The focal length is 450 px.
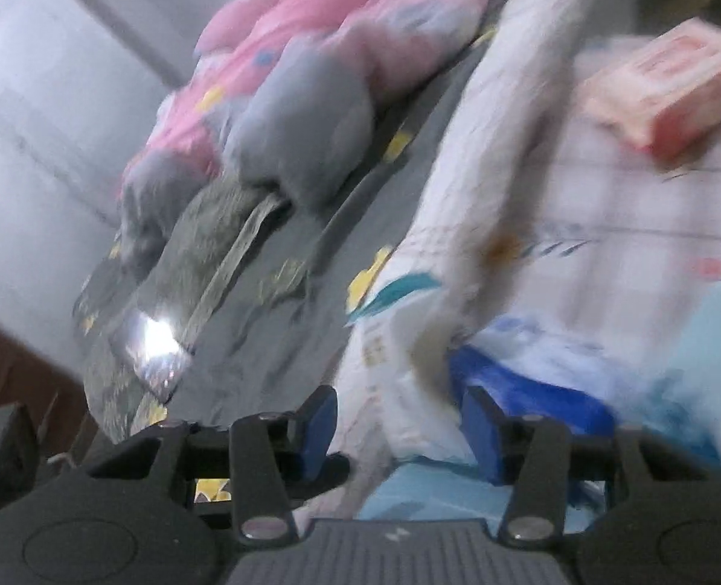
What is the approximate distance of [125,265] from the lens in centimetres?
110.2

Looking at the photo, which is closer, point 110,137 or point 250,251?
point 250,251

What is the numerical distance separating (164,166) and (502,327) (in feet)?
2.525

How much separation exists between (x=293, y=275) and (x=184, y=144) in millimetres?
607

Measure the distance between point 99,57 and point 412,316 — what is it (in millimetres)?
2886

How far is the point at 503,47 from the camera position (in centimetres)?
50.5

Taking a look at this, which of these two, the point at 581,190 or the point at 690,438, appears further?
the point at 581,190

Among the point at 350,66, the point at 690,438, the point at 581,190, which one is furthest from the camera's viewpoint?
the point at 350,66

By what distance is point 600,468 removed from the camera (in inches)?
2.95

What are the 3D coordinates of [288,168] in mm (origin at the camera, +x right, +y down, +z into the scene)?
(-86, -144, 510)

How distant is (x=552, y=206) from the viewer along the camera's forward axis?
0.369m

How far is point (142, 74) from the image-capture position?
7.737 ft

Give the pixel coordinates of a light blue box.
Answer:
(439, 496)

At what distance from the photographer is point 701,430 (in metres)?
0.142

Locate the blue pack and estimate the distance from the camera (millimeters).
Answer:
[524, 387], 239 millimeters

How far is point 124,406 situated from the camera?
553 mm

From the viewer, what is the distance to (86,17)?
2.016 m

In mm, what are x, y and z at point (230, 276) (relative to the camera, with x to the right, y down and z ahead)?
(-175, -22, 593)

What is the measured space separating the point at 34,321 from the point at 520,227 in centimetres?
263.8
